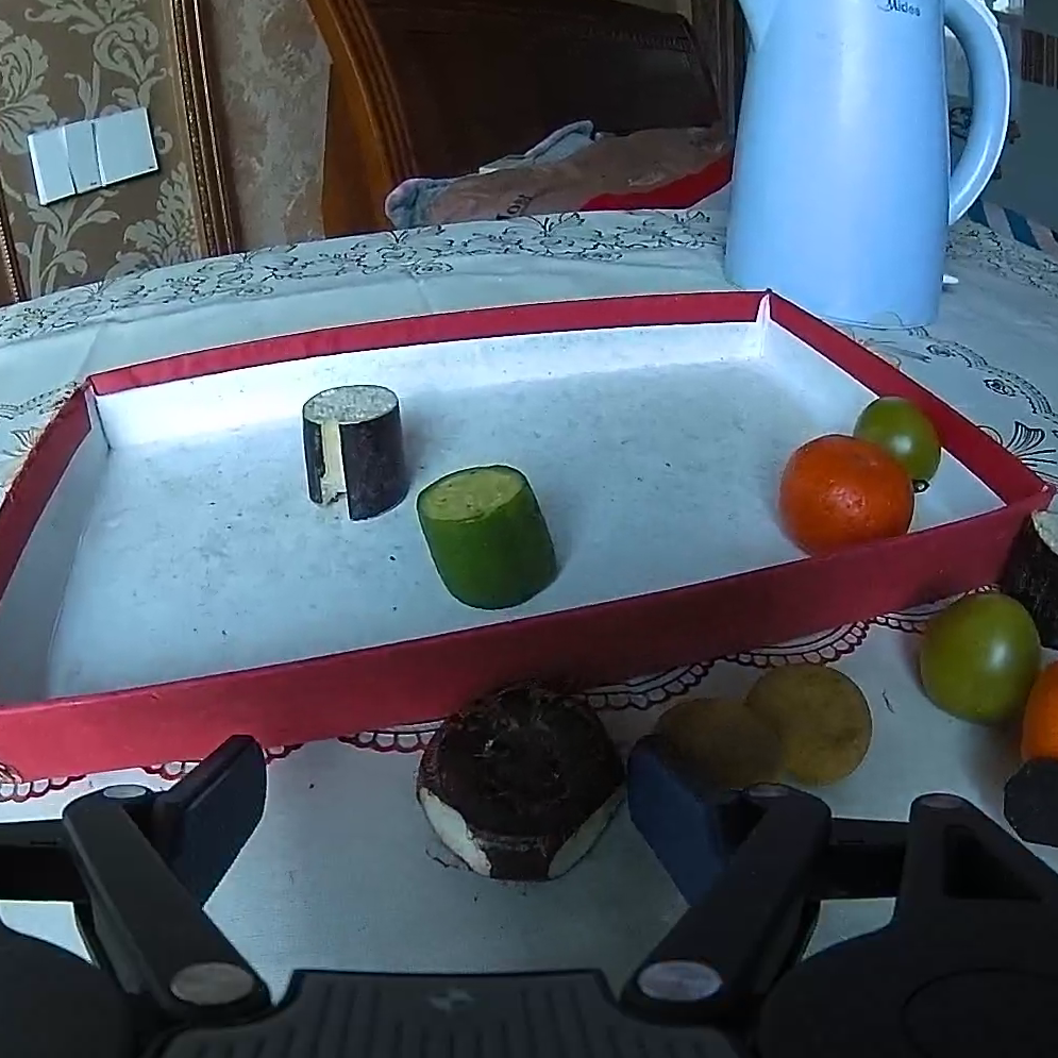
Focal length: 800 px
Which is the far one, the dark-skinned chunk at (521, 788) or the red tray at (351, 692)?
I think the red tray.
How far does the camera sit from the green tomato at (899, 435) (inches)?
The depth is 9.7 inches.
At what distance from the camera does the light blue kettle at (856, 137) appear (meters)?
About 0.366 meters from the camera.
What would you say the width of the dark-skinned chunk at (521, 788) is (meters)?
0.040 meters wide.
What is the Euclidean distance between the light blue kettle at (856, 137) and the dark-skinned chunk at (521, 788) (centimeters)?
Roughly 42.2 centimeters.
